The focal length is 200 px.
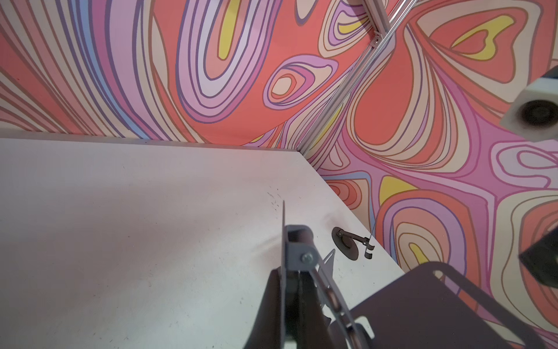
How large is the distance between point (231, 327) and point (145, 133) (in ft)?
1.18

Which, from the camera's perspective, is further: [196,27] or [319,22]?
[319,22]

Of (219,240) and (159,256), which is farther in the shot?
(219,240)

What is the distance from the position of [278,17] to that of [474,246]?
70.9cm

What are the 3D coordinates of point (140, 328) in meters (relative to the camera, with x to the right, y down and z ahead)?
(-0.138, 0.145, 0.192)

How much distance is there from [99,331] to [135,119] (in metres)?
0.31

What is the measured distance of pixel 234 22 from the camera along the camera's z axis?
364 mm

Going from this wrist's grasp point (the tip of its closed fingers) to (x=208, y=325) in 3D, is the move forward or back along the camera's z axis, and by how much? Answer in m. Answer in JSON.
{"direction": "forward", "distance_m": 0.128}

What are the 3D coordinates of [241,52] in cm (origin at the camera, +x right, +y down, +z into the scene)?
(-8.2, -23.3, 40.9)

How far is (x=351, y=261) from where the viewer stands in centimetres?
45.9

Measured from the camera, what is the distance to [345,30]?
21.35 inches

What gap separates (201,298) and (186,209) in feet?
0.42

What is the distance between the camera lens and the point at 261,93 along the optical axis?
51.0cm

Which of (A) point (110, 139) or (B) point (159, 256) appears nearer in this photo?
(B) point (159, 256)

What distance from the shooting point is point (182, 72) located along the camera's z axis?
36.4 centimetres

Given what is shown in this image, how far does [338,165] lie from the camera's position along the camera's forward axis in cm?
73.5

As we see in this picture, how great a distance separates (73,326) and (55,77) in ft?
0.97

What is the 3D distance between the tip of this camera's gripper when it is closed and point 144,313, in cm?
19.6

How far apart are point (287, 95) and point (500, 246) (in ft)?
2.14

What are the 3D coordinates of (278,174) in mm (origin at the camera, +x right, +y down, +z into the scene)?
(-4, 9, 554)

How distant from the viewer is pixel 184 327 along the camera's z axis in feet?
0.69

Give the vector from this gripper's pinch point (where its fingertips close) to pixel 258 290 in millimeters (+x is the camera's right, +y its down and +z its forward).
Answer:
(-31, 113, 189)

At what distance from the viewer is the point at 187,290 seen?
0.777ft

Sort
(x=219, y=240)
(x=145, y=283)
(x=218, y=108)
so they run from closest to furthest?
(x=145, y=283) < (x=219, y=240) < (x=218, y=108)

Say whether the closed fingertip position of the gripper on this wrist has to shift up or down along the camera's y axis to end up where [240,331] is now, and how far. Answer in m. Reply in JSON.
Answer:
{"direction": "down", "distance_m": 0.132}

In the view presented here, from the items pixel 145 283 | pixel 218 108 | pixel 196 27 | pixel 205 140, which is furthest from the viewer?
pixel 205 140

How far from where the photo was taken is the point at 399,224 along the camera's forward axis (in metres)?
0.61
